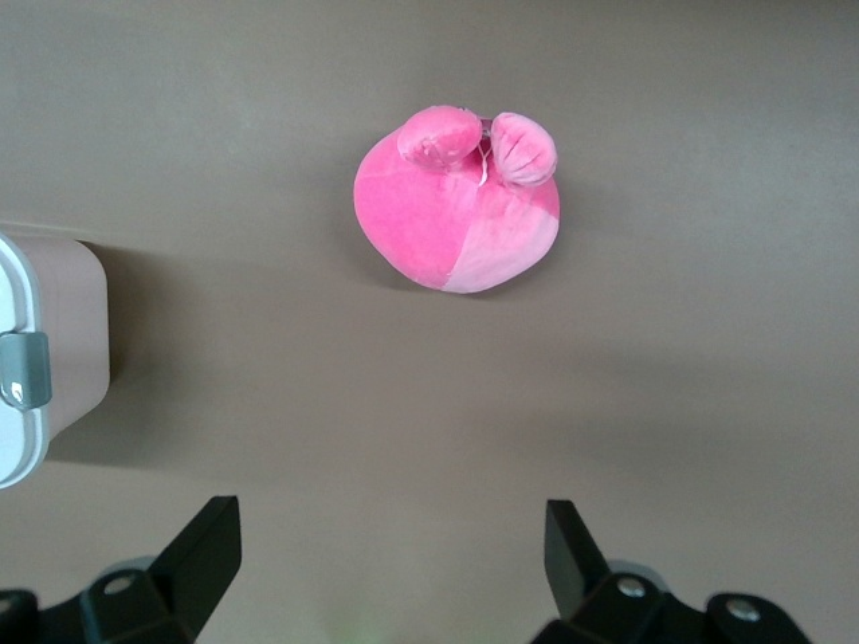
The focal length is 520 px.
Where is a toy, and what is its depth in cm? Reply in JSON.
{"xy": [458, 204], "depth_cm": 39.8}
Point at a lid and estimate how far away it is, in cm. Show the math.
Position in the image: (24, 365)
Endpoints: (25, 255), (25, 475)
Size in the image = 475 - 255 = 220 px
True size ≈ 19.4 cm
Distance = focal length * true size / size in the image = 520 * 19.4 / 220 = 45.9 cm
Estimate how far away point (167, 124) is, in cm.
52.9
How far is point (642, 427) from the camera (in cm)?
58.1
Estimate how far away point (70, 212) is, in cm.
54.8
